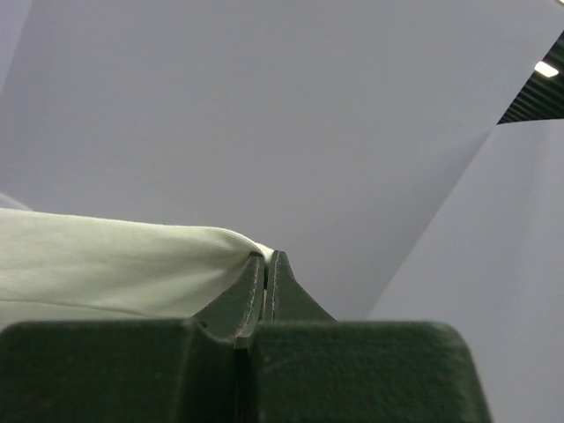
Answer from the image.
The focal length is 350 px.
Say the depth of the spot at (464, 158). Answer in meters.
0.862
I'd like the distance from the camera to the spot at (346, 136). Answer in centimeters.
87.9
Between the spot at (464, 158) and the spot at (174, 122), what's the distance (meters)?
0.751
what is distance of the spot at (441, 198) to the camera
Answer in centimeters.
88.2
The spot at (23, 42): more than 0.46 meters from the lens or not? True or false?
True.
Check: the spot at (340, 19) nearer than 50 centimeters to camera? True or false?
False.
